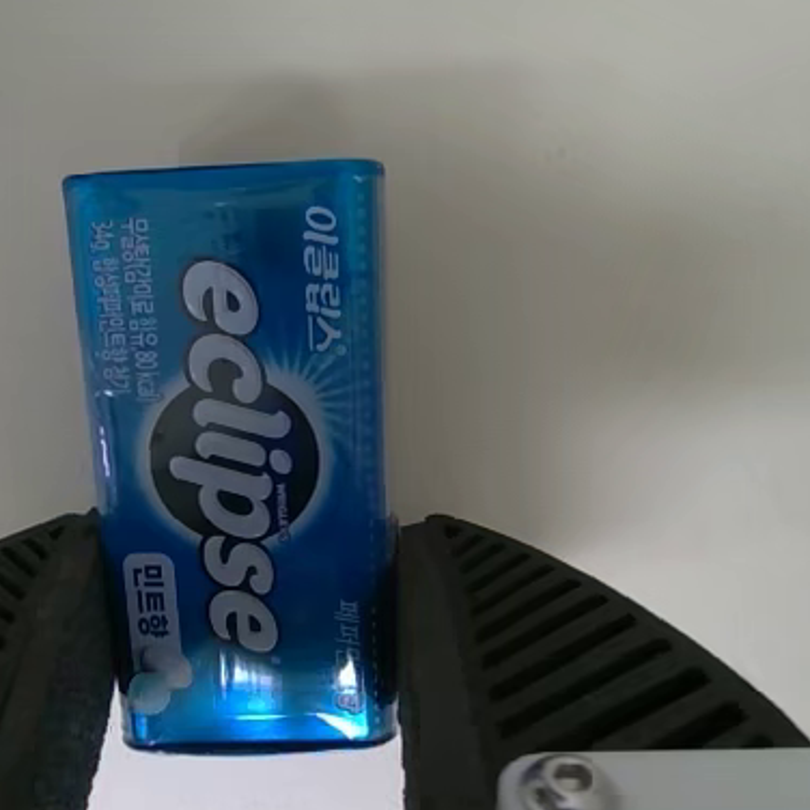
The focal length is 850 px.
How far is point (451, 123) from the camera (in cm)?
13.0
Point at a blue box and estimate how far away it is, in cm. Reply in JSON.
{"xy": [227, 278], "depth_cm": 9.7}
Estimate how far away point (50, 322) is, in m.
0.130
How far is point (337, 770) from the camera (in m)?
0.145
